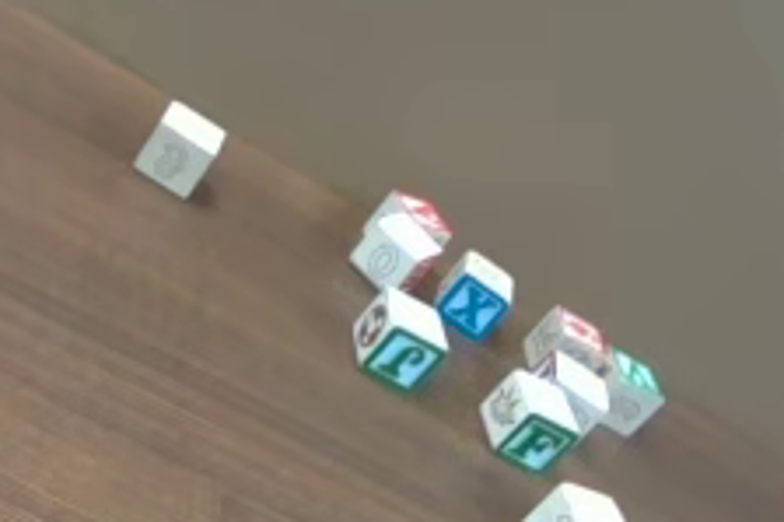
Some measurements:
Would moving the pale wooden cube at pixel (537, 432) left or right bring it to the horizontal centre of the image? Left.
Is the pale wooden cube at pixel (537, 432) thinner than 20 millimeters across? Reply YES or NO. NO.
